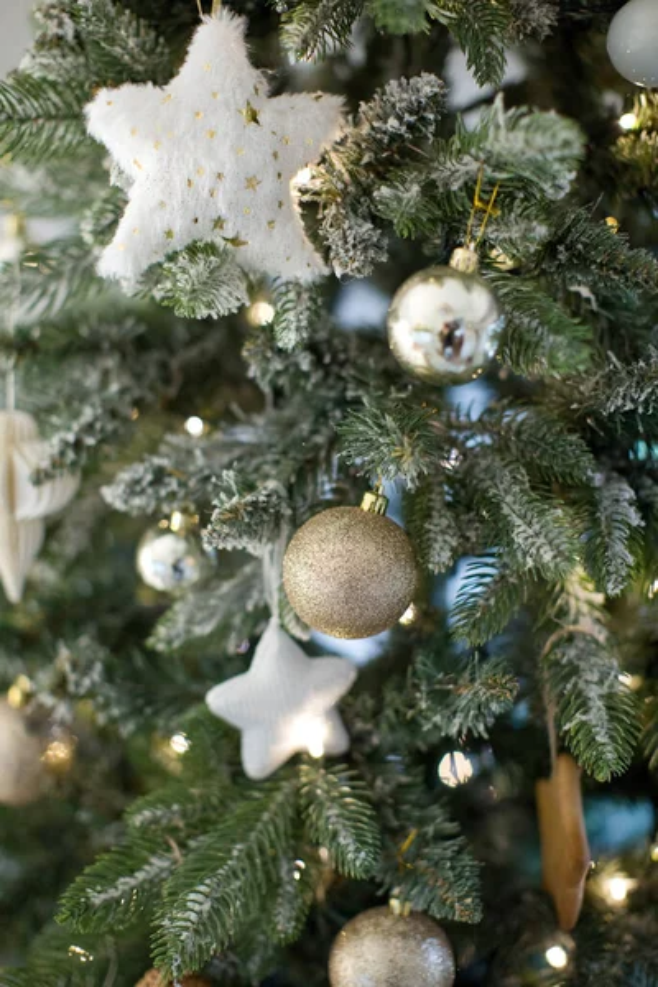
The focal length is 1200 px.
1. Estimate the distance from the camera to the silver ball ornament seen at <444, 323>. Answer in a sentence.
It's roughly 510 mm from the lens.
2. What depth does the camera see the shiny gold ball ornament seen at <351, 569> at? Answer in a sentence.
The shiny gold ball ornament seen at <351, 569> sits about 558 mm away.
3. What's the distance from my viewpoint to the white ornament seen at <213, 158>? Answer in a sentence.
It's about 567 mm away.
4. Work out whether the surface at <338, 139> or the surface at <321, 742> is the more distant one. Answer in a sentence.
The surface at <321, 742> sits farther back.
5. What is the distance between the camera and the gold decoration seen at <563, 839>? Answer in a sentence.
It's 669 mm away.
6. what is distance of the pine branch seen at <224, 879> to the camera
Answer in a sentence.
I'd say 600 mm.
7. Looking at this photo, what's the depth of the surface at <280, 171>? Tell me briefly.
581 mm from the camera.
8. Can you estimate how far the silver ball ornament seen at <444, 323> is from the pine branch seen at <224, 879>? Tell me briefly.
About 298 mm.
